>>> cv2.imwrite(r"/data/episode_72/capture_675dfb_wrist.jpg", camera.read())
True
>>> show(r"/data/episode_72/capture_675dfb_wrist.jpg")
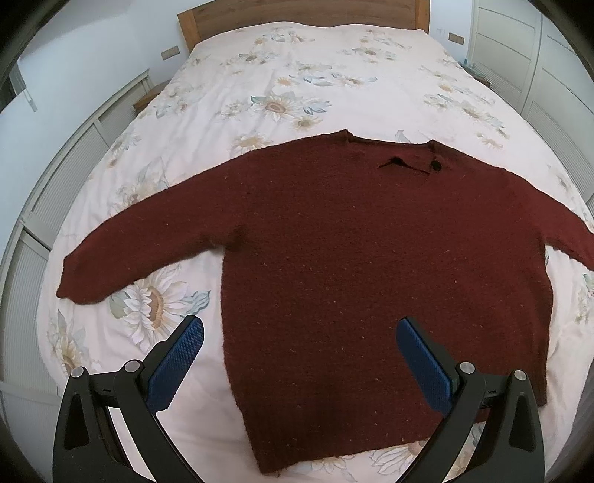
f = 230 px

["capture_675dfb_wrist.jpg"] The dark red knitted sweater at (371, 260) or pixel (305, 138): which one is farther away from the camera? pixel (305, 138)
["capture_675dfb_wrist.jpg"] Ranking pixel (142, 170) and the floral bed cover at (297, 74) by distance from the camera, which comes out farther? the floral bed cover at (297, 74)
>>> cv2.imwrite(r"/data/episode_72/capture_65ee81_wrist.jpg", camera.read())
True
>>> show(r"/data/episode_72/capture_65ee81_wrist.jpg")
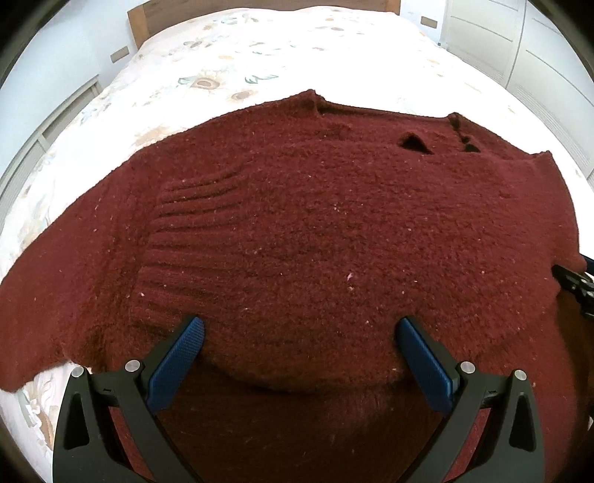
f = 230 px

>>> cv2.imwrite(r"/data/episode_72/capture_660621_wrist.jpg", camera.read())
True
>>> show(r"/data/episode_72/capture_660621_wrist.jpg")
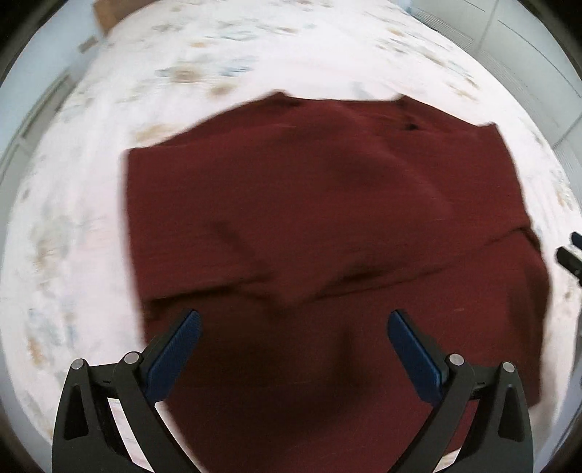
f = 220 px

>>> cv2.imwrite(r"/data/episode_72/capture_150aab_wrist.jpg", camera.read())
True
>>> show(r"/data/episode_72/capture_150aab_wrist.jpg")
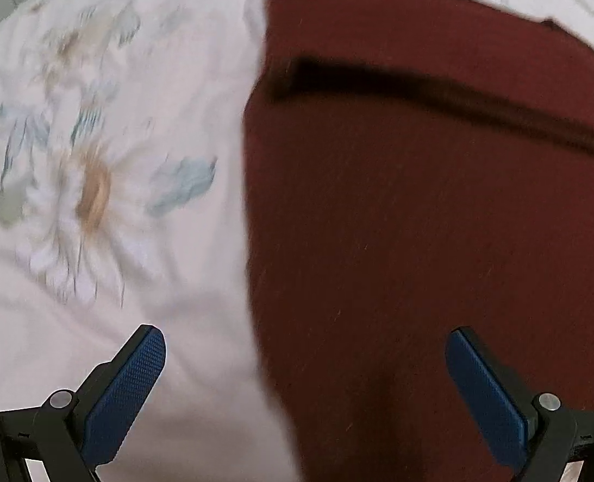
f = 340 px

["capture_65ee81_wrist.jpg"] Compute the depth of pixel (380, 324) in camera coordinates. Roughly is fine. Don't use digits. ninety-eight millimetres
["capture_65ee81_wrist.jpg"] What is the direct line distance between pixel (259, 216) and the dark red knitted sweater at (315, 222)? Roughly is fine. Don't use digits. thirty millimetres
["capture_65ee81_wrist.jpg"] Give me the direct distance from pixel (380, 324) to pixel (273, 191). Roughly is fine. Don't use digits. eighty-seven millimetres
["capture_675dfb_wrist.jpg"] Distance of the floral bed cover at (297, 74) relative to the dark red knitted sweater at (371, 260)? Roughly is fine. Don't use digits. six hundred forty-eight millimetres
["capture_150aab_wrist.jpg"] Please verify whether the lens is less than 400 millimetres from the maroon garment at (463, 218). yes
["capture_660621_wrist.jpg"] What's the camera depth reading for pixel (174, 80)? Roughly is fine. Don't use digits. two hundred seventy-nine millimetres
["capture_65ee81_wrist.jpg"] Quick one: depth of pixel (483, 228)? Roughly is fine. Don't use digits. one hundred eight millimetres
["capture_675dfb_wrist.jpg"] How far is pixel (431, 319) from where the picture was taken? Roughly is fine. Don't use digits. two hundred five millimetres
